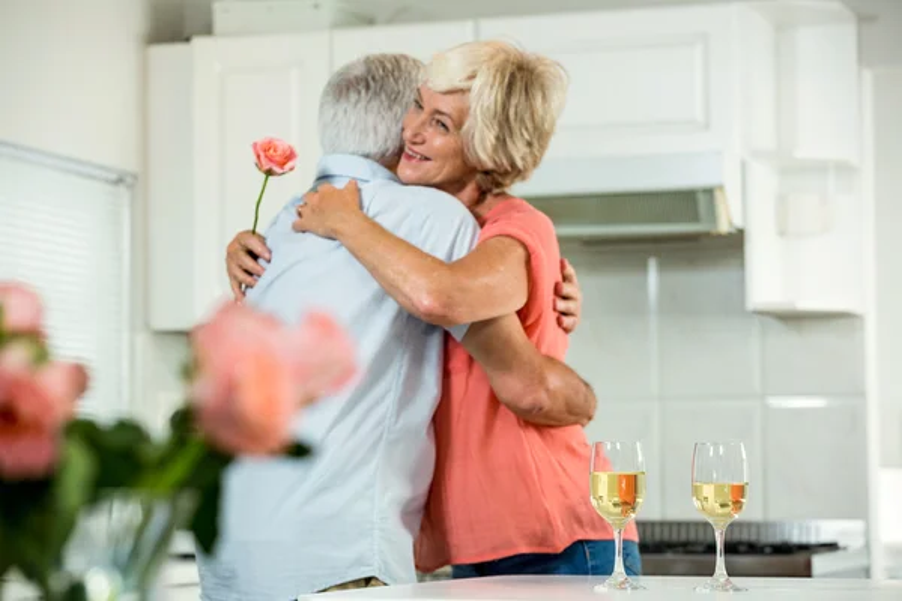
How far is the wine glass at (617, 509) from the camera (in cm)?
168.7
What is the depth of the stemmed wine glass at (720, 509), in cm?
169.5
